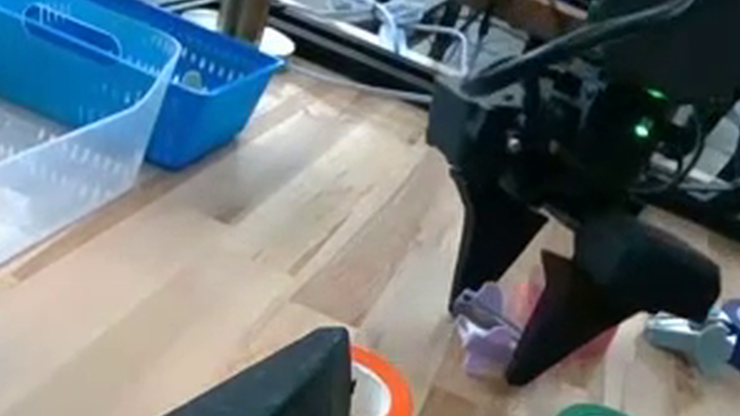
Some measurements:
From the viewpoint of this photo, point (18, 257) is 39.2 centimetres away.
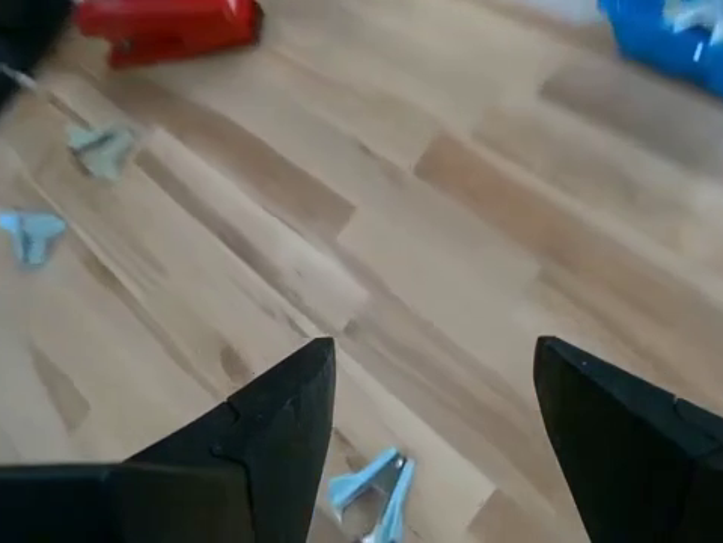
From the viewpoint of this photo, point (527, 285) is 31.0 centimetres away.
